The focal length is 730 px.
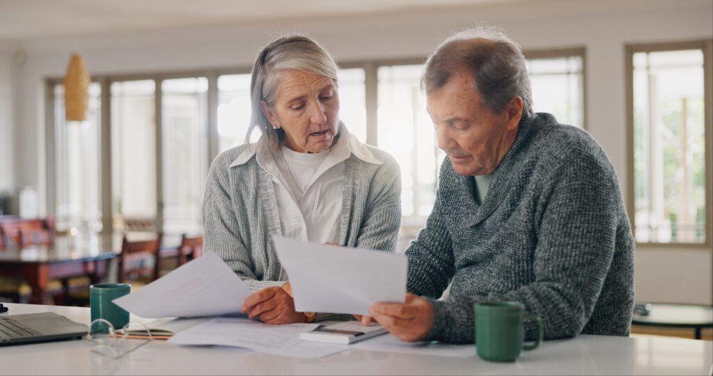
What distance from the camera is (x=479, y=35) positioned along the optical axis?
1.59 m

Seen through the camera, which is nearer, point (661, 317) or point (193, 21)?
point (661, 317)

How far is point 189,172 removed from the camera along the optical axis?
7.67m

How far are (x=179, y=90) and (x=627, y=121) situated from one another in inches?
175

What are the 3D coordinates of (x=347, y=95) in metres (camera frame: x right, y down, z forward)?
(-0.09, -0.91, 7.11)

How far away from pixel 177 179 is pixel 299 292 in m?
6.52

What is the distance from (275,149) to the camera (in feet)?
6.73

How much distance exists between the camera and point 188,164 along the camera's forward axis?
7.66m

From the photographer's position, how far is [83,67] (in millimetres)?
4977

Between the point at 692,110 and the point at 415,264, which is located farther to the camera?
the point at 692,110

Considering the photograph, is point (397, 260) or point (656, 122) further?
point (656, 122)

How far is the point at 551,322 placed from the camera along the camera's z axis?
4.49ft

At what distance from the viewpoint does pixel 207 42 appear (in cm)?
742

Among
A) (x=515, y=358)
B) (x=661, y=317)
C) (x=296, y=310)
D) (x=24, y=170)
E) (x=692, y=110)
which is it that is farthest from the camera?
(x=24, y=170)

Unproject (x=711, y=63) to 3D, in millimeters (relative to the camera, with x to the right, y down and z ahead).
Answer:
(2958, -1034, 6039)

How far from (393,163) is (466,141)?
0.55 m

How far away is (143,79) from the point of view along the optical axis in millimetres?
7766

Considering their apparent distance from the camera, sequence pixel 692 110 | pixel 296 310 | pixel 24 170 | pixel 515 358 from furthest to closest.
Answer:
pixel 24 170, pixel 692 110, pixel 296 310, pixel 515 358

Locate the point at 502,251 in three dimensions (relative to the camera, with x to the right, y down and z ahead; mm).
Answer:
(312, 136, 1550)

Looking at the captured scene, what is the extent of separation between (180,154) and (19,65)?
2238mm

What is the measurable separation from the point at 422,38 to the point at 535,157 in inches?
214

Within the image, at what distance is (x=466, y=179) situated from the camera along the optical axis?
1.69 metres

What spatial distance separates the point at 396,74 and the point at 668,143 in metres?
2.52
